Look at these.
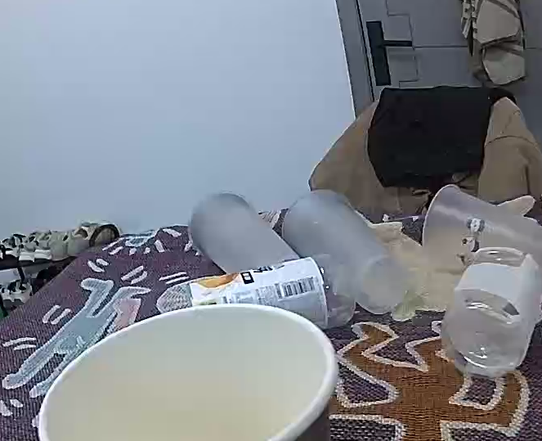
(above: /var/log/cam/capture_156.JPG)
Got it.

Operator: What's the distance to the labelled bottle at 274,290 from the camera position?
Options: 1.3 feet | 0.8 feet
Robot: 1.3 feet
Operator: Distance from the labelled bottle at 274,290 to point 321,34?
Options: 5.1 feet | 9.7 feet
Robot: 5.1 feet
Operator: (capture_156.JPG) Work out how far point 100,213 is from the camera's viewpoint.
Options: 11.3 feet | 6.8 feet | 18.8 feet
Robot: 6.8 feet
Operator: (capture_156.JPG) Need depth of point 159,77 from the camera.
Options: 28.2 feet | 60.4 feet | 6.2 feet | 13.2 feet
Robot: 6.2 feet
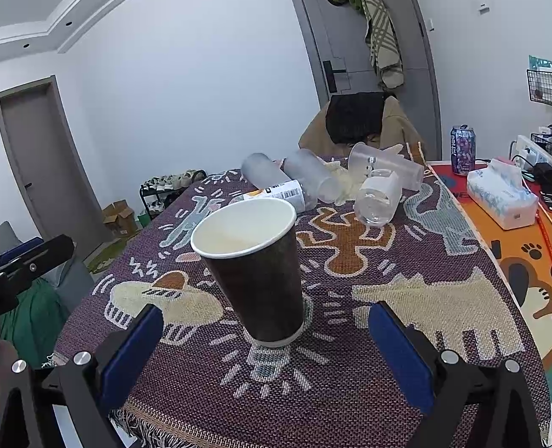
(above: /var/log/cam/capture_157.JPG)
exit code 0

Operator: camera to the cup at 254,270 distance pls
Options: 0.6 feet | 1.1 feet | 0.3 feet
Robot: 0.6 feet
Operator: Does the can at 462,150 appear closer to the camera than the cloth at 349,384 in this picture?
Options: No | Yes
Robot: No
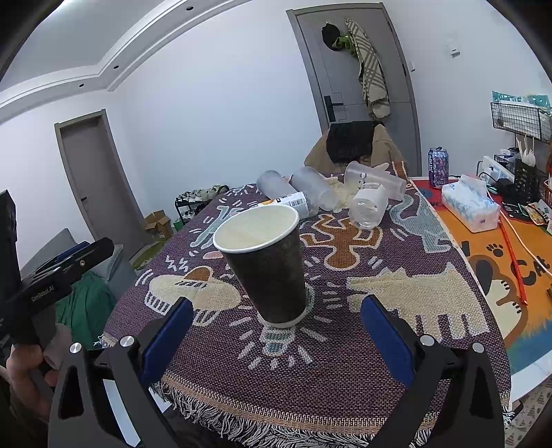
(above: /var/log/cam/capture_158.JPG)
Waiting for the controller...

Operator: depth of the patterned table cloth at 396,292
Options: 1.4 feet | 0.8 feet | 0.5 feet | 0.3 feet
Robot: 0.8 feet
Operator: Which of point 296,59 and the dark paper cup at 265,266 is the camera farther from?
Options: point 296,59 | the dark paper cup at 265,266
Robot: point 296,59
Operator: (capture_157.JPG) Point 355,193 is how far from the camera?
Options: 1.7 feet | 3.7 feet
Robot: 1.7 feet
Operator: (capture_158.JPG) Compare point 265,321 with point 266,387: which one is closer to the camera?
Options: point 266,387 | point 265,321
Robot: point 266,387
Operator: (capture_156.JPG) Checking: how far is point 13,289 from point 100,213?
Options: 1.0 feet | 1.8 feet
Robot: 1.8 feet
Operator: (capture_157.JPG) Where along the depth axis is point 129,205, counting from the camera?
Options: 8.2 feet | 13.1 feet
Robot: 8.2 feet
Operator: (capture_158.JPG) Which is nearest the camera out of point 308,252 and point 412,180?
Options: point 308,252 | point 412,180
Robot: point 308,252
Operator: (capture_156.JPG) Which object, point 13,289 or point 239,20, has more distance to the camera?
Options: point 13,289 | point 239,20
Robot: point 13,289
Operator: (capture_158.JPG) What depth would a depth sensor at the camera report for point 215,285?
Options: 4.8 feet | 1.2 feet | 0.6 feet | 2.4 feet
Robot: 1.2 feet
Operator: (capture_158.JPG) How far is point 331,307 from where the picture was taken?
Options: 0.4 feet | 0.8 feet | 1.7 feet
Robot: 0.8 feet
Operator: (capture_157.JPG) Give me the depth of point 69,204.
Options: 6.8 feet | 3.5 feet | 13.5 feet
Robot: 6.8 feet
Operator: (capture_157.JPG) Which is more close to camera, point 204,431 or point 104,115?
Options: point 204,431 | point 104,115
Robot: point 204,431
